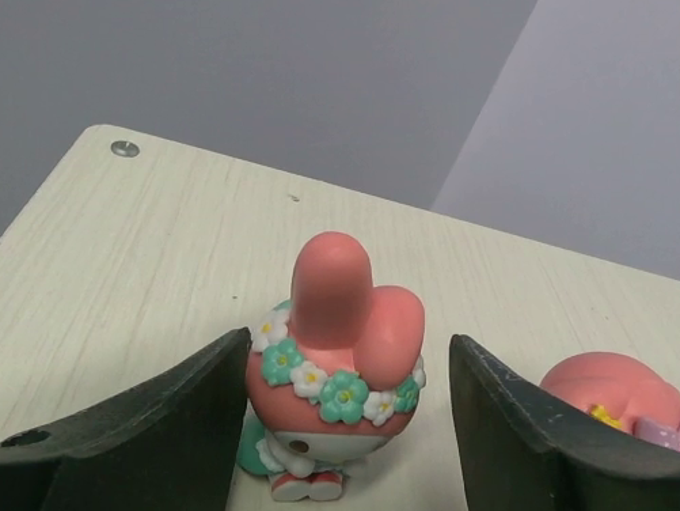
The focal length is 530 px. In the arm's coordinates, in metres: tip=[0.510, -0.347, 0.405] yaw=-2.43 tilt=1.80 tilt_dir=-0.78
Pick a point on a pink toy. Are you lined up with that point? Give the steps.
Pink toy: pixel (334, 360)
Where the gripper would land if it went straight down: (318, 416)
Gap right in the picture: about -0.008 m (as if seen from straight overhead; perspective puts the point's pixel right of the landing spot)
Gap up in the picture: about -0.026 m (as if seen from straight overhead; perspective puts the point's pixel above the landing spot)
Picture right, in the arm's axes = (cos(yaw), sin(yaw)) = (cos(-2.43), sin(-2.43)) = (-0.757, -0.653)
Picture up, in the arm's axes = (-sin(yaw), cos(yaw)) = (0.653, -0.757)
Move = gap right * picture right + gap up * picture up = -0.008 * (-0.757, -0.653) + (-0.026) * (0.653, -0.757) = (-0.011, 0.025) m
New position = tip + move = (0.510, -0.347) + (-0.011, 0.025) = (0.499, -0.322) m
Distance to move = sqrt((-0.011)^2 + 0.025^2) = 0.027 m
Lined up (within 0.02 m)? 0.027 >= 0.02, so no
